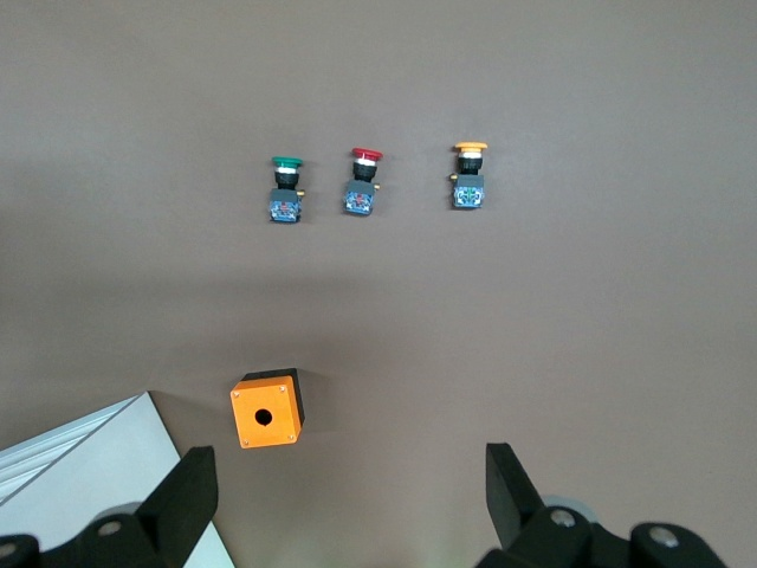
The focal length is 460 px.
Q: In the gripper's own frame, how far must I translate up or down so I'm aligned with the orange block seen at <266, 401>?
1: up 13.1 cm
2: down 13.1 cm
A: 2
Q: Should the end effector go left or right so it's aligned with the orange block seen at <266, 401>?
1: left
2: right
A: 1
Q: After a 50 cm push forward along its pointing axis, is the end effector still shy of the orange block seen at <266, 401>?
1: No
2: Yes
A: 1
